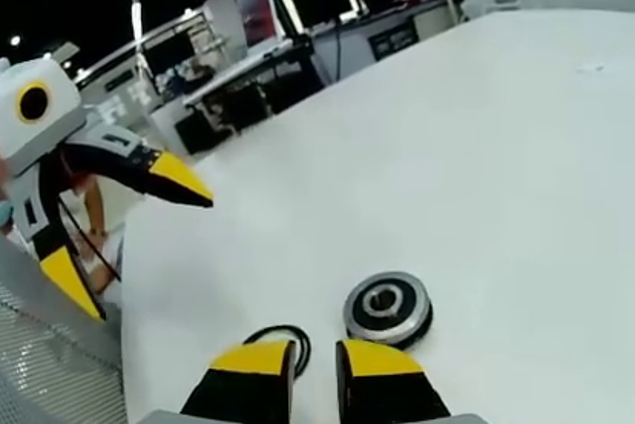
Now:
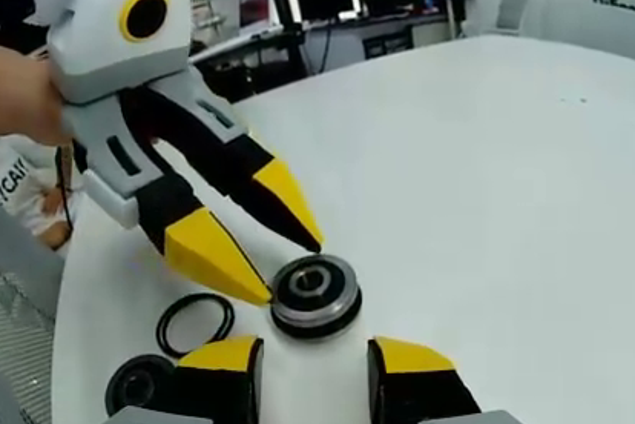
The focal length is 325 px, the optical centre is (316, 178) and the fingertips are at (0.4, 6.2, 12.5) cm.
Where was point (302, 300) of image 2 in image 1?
[377, 320]
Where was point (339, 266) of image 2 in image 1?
[409, 282]
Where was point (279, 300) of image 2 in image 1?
[355, 321]
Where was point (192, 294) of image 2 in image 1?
[265, 326]
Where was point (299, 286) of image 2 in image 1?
[373, 306]
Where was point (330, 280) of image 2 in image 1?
[402, 297]
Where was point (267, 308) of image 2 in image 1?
[343, 330]
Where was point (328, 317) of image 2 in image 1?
[404, 334]
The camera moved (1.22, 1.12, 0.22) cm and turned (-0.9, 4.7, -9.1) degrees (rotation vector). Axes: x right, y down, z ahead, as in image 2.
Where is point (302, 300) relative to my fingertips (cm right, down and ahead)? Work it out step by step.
In image 1: (377, 320)
Lens distortion: too large to triangulate
Estimated depth: about 13.2 cm
Right of the camera: about -0.6 cm
Down from the camera: about 5.2 cm
Offset = (right, down, depth) - fingertips = (-0.6, 5.2, 13.2) - (0.4, 6.2, 12.5) = (-1.0, -1.0, 0.7) cm
If I closed now, would that point be between the fingertips? maybe
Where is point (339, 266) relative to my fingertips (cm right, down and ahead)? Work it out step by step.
In image 1: (409, 282)
Lens distortion: too large to triangulate
Estimated depth: about 14.4 cm
Right of the camera = (x - centre x) * depth / focal length = (339 - 316) * 14.4 / 325 = 1.0 cm
Down from the camera = (y - centre y) * depth / focal length = (266 - 178) * 14.4 / 325 = 3.9 cm
Offset = (right, down, depth) - fingertips = (1.0, 3.9, 14.4) - (0.4, 6.2, 12.5) = (0.6, -2.3, 1.9) cm
If I closed now, would that point be between the fingertips? no
